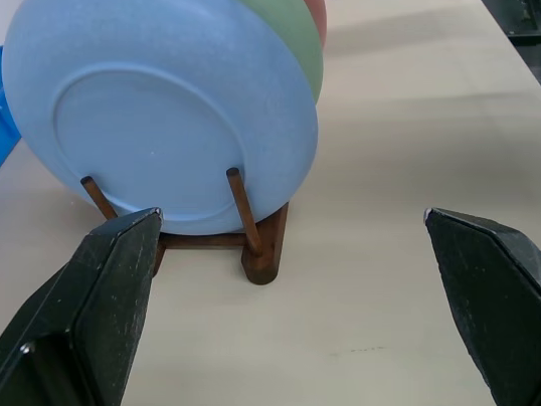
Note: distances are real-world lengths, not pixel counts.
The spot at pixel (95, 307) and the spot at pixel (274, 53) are 5.9 in apart.
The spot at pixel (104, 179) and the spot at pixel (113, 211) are 1.1 in apart.
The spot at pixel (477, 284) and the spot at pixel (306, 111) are 5.5 in apart.
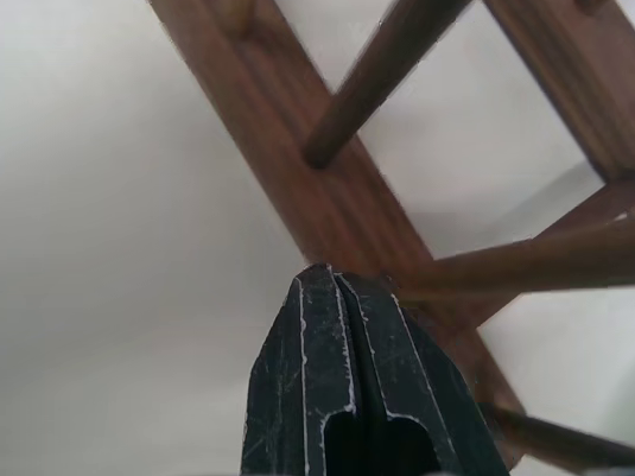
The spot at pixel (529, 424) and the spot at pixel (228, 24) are 4.5 in apart.
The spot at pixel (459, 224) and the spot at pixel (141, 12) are 4.4 in apart.
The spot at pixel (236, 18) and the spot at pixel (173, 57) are 1.1 in apart.
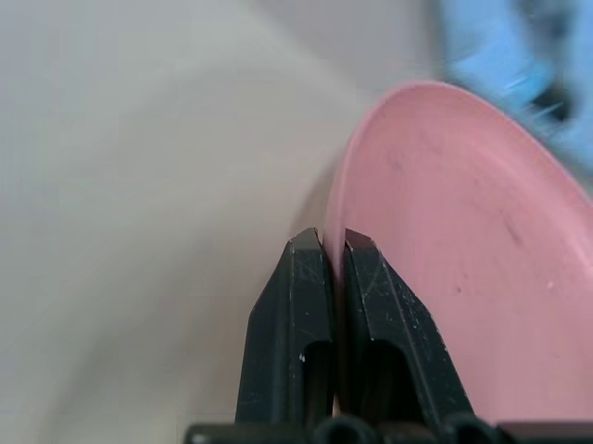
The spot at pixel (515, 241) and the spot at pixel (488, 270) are 1.4 in apart.
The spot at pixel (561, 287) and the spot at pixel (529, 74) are 7.2 in apart.
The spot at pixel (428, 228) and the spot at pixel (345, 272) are 3.0 in apart.
